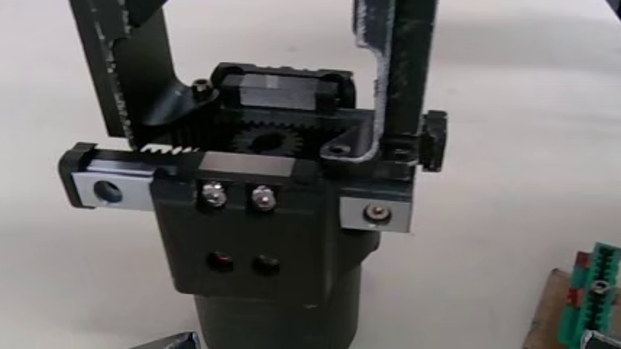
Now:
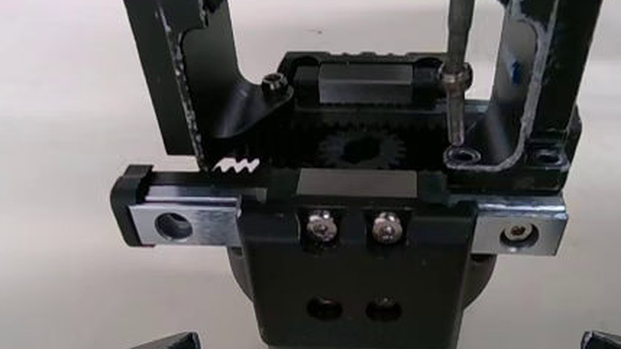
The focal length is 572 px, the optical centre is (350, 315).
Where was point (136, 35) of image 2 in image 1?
[83, 41]
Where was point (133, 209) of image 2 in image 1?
[76, 175]
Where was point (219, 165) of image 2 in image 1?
[148, 147]
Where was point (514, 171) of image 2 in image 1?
[373, 163]
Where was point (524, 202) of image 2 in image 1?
[381, 188]
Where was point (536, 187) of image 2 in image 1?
[391, 177]
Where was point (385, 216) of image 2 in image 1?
[262, 188]
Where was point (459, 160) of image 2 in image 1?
[332, 152]
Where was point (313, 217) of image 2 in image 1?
[207, 187]
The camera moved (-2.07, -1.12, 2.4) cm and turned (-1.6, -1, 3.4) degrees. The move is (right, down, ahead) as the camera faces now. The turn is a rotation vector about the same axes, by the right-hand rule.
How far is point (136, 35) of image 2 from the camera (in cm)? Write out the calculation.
Match in image 1: (83, 41)
Lens distortion: small
Corrected for the turn = (83, 41) rotated by (1.6, 1, -3.4) degrees = (75, 40)
Parallax in x = 75 − 136 = -61 px
Pixels from centre = 75 − 350 = -275 px
Depth = (focal length × move right − pixels from centre × move ahead) / parallax = (572 × (-2.07) − (-275) × 2.4) / (-61) = (-1184.04 − (-660)) / (-61) = -524.04 / (-61) = 8.6 cm
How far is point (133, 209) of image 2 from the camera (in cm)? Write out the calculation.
Match in image 1: (76, 175)
Lens distortion: small
Corrected for the turn = (76, 175) rotated by (1.6, 1, -3.4) degrees = (78, 175)
Parallax in x = 78 − 133 = -55 px
Pixels from centre = 78 − 350 = -272 px
Depth = (focal length × move right − pixels from centre × move ahead) / parallax = (572 × (-2.07) − (-272) × 2.4) / (-55) = (-1184.04 − (-652.8)) / (-55) = -531.24 / (-55) = 9.7 cm
